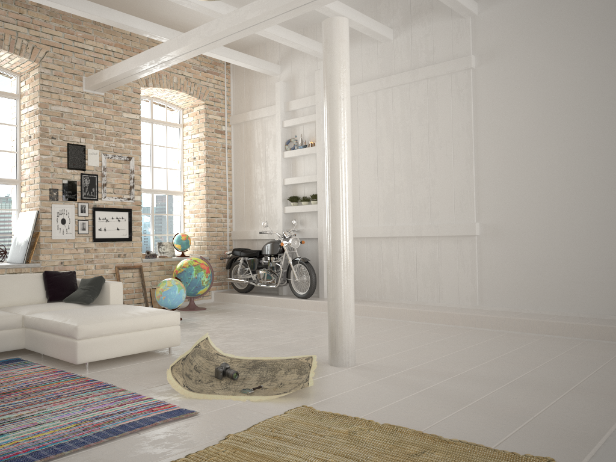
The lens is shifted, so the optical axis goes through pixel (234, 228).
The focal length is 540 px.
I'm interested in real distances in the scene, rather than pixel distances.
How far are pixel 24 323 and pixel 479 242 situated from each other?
18.7ft

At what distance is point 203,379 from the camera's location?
168 inches

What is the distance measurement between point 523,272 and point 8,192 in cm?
725

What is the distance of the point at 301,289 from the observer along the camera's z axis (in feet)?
30.3

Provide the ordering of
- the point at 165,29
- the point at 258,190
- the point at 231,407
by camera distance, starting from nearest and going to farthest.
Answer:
1. the point at 231,407
2. the point at 165,29
3. the point at 258,190

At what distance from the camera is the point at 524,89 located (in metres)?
6.75

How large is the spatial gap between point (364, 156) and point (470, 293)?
259 centimetres

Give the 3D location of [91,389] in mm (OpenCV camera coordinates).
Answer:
(-1084, 1229, 4086)

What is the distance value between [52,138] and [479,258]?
622 cm

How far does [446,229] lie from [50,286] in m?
5.22

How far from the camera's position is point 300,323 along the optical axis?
23.8 feet

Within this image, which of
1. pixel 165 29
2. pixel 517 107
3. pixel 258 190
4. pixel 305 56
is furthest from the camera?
pixel 258 190

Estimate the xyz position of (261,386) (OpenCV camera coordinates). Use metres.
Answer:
(0.21, 1.19, 4.05)

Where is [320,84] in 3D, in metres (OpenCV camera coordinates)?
(1.42, -2.36, 8.79)

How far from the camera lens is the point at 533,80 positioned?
6.68 meters

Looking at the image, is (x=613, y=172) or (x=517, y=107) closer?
(x=613, y=172)

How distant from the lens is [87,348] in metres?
4.68

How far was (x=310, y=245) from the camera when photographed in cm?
911

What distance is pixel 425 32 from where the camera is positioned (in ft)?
25.2

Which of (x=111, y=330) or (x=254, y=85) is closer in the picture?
(x=111, y=330)

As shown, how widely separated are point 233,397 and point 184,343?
218 cm

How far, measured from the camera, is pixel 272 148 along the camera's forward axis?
31.9 ft
